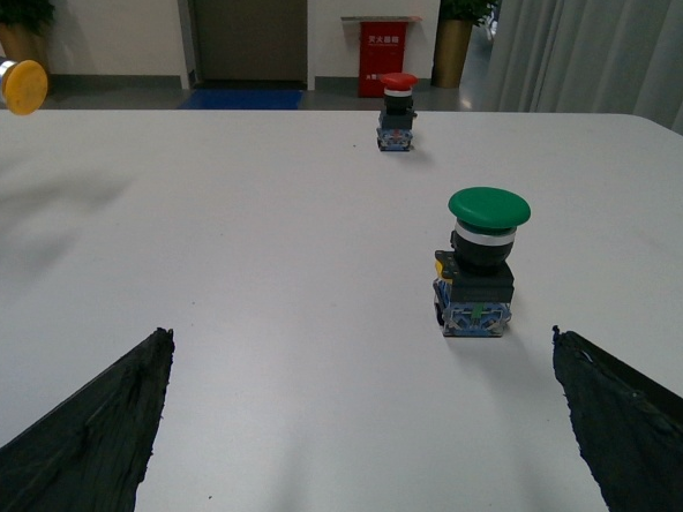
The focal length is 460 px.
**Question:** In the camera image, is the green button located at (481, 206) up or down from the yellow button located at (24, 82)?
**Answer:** down

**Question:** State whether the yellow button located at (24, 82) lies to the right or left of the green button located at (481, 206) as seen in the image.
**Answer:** left

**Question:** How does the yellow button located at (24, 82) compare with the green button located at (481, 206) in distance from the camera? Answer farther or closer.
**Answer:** farther

